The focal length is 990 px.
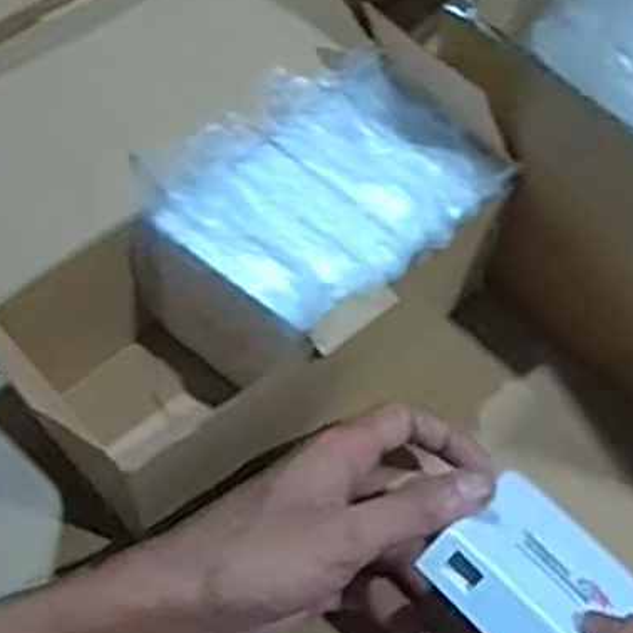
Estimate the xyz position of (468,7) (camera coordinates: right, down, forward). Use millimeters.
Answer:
(64, -130, 408)

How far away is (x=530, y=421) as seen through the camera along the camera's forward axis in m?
0.478

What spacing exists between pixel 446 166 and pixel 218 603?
204 millimetres

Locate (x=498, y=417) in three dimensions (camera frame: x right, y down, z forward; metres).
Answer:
(0.087, 0.048, 0.481)

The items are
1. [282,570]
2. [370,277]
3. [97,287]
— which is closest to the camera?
[282,570]

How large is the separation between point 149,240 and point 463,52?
0.153m

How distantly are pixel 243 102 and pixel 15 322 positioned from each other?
0.145m

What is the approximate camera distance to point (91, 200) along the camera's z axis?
0.410 meters

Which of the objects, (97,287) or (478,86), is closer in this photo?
(478,86)

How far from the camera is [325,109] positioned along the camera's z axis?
0.436 meters

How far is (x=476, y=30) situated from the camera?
404mm

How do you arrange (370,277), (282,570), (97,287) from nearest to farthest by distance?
1. (282,570)
2. (370,277)
3. (97,287)

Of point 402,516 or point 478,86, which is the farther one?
point 478,86

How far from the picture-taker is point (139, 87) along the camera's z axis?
413mm

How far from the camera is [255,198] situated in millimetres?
415

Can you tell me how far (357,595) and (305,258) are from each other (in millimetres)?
140

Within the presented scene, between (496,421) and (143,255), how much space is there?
187 millimetres

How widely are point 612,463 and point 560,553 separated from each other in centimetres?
10.1

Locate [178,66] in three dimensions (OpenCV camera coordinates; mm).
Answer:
(-59, -106, 415)

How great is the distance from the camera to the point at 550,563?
37.4 cm

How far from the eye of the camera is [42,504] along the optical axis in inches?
18.16

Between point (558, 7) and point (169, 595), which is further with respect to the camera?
point (558, 7)

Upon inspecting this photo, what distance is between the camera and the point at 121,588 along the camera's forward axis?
351 millimetres
